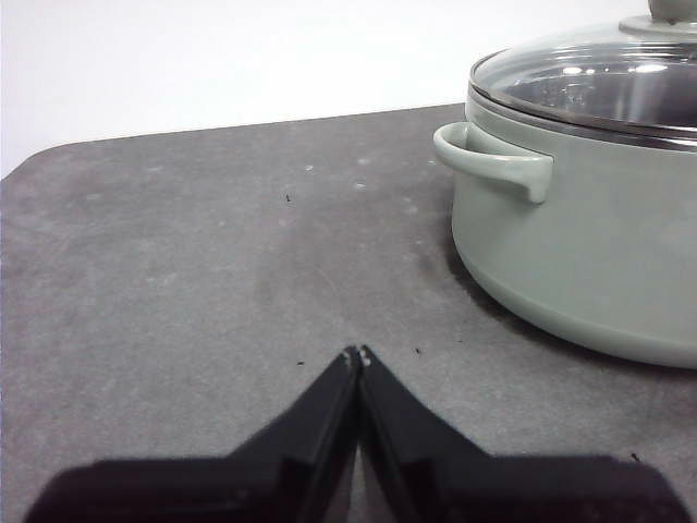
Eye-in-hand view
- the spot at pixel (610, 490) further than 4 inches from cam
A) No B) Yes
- A
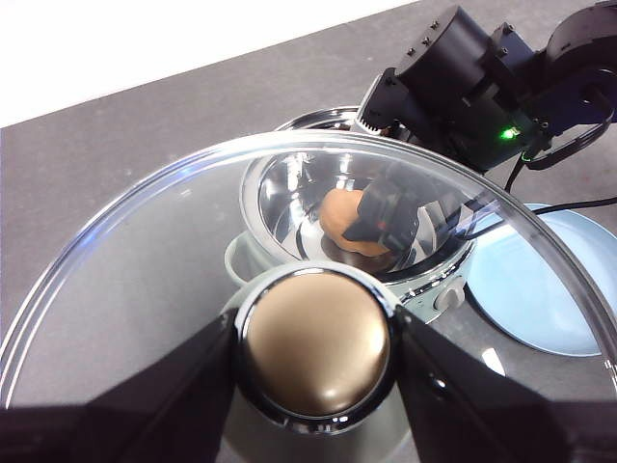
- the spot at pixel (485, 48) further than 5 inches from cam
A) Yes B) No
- A
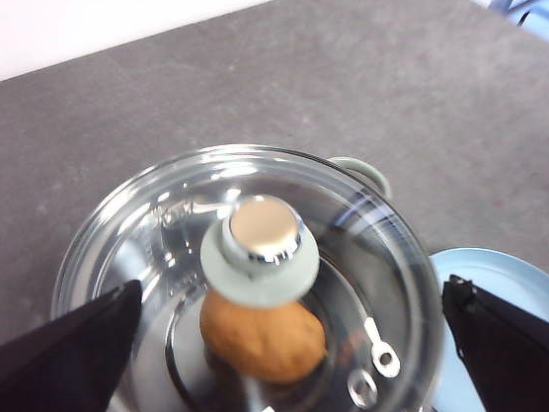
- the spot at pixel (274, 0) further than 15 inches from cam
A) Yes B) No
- A
